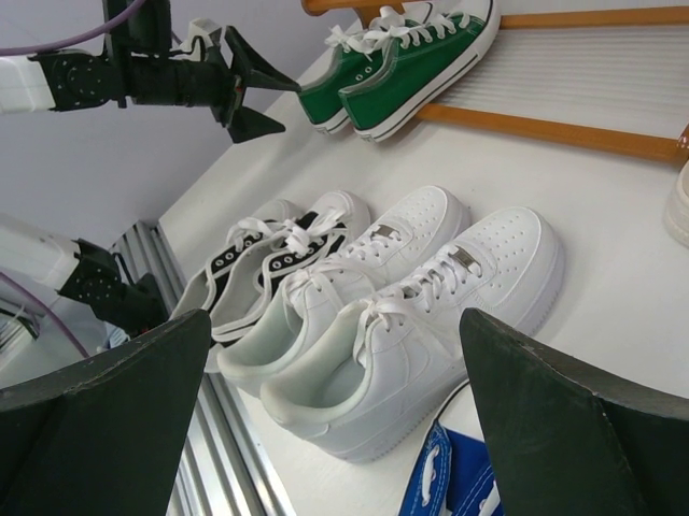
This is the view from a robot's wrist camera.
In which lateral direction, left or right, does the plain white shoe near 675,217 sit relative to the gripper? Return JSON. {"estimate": "right"}
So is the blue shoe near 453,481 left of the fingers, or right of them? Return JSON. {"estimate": "right"}
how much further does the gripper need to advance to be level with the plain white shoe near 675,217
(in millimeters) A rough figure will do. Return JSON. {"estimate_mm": 154}
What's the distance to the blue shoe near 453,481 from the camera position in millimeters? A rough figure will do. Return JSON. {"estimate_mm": 285}
